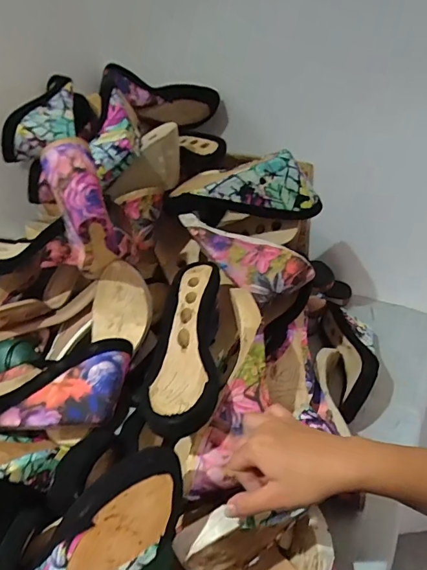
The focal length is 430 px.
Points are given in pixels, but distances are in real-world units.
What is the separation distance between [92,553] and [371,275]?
2.154 feet

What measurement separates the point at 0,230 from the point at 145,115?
1.051 feet

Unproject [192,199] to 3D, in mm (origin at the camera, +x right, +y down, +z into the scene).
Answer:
(-30, -122, 613)

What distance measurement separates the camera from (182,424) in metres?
0.396

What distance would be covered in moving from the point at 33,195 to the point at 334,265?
53.8 centimetres

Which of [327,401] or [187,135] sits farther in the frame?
[187,135]

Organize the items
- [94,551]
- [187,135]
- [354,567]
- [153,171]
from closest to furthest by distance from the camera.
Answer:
[94,551]
[354,567]
[153,171]
[187,135]

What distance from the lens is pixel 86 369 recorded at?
18.68 inches

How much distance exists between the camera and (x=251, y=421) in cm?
42.8

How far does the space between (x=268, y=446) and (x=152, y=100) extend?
2.011 feet

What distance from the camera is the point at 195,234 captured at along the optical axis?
60.7 cm

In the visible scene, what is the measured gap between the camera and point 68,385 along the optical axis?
0.471 m

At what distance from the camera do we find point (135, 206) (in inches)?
24.27

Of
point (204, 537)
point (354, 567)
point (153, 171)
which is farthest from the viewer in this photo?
point (153, 171)

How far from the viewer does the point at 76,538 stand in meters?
0.337

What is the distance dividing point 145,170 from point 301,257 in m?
0.274

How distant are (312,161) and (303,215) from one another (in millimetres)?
165

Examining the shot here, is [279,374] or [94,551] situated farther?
[279,374]

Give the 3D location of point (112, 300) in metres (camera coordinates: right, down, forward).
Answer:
(-0.140, 0.022, 0.592)

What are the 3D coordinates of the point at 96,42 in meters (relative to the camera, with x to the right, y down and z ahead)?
(-0.231, -0.477, 0.841)

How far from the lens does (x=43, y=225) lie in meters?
0.702

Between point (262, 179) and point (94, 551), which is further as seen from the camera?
point (262, 179)

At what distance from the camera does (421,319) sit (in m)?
0.779
